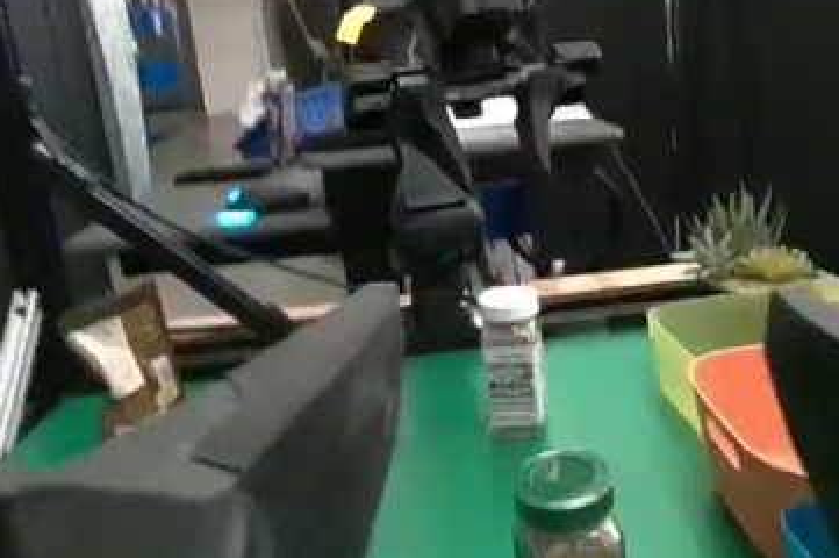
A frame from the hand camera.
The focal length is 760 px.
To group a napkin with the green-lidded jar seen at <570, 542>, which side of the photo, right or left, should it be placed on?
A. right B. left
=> A
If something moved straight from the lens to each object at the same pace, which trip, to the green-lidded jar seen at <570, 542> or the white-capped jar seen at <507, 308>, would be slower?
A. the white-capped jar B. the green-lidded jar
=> A
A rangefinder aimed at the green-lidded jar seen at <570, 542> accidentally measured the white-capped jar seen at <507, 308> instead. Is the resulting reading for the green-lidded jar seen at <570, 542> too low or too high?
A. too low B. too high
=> B
